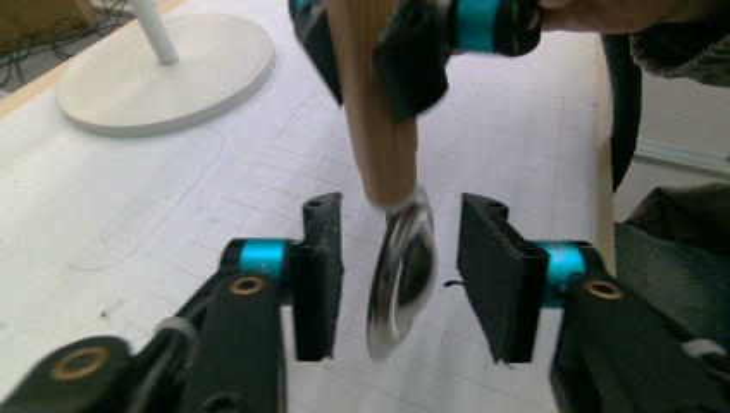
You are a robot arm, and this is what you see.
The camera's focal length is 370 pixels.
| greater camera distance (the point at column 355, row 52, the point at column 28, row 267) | The point at column 28, row 267 |
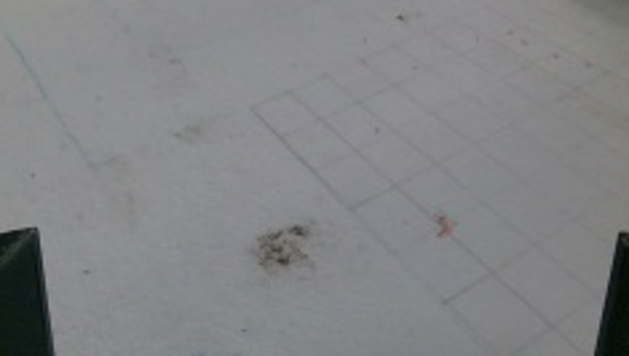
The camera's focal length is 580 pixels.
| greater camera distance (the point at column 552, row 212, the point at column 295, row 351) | The point at column 552, row 212 |
